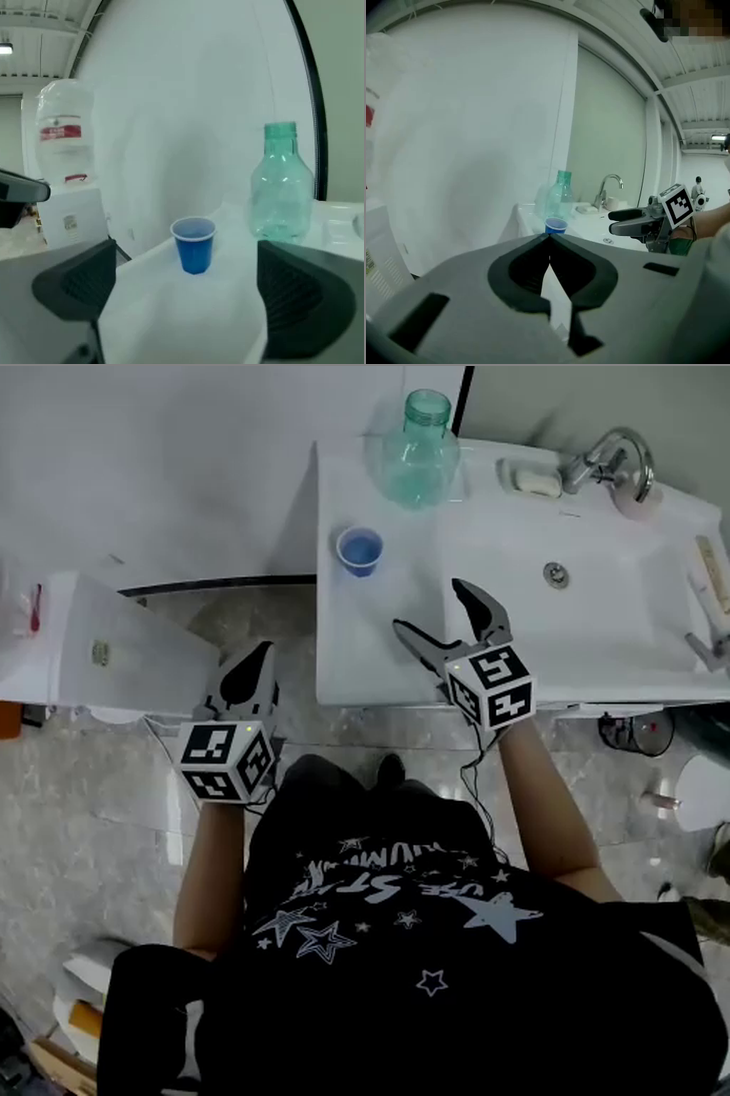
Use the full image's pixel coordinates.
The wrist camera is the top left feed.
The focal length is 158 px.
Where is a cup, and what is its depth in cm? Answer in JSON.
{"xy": [195, 243], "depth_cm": 21.0}
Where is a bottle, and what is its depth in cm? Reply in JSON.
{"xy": [281, 185], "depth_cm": 26.2}
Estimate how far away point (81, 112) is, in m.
0.646
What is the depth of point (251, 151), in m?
0.433
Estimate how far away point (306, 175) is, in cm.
25.4
